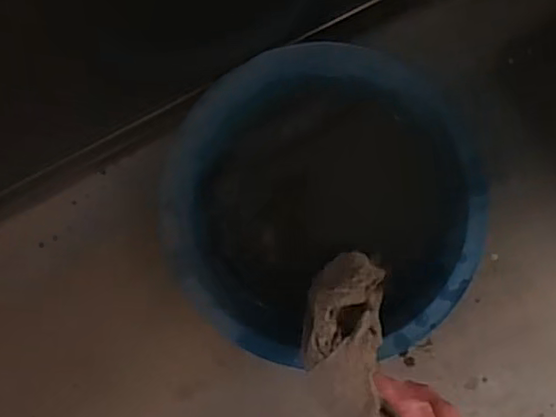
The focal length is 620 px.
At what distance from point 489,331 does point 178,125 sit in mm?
504

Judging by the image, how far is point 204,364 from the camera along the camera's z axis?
887mm

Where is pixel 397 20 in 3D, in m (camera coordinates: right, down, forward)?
(0.155, -0.246, 0.833)

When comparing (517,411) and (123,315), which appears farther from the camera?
(123,315)

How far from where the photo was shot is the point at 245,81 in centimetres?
76.7

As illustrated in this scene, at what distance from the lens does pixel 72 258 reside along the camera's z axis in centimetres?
91.2

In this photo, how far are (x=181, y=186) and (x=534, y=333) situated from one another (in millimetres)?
520

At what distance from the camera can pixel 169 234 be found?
774mm

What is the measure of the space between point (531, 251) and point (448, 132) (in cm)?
23.0

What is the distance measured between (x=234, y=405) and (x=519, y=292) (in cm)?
42.4

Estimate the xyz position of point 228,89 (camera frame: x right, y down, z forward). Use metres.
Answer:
(-0.061, -0.146, 0.763)

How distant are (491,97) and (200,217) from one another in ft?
1.339

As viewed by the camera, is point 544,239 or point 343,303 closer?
point 343,303

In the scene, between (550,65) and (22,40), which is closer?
(550,65)

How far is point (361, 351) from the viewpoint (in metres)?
0.610

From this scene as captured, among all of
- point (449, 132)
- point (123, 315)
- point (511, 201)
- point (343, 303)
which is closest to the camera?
point (343, 303)

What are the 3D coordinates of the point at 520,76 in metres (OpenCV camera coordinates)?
(0.308, -0.169, 0.826)

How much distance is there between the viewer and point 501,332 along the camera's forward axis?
2.884 ft

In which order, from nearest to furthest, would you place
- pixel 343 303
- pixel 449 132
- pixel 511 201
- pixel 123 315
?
pixel 343 303 → pixel 449 132 → pixel 511 201 → pixel 123 315

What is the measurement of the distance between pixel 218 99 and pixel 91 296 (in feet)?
1.359

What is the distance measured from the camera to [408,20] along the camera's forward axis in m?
0.831

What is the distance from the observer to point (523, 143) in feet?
2.768

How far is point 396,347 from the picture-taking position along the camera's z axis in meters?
0.779
